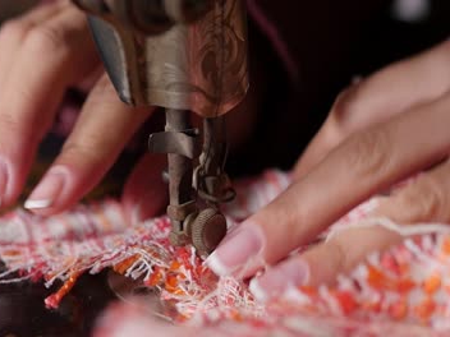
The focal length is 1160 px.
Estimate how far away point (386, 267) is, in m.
0.269
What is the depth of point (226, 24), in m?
0.270
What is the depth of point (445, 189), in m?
0.294
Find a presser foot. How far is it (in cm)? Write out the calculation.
Position in the image: (200, 230)
Edges: (169, 236), (225, 225)
Span in pixels = sqrt((225 - 169)**2 + (236 - 225)**2) = 57 px
Physical span ~ 1.4 cm
Distance from the camera = focal length * physical span / span in pixels = 1160 * 1.4 / 57 = 28.5 cm
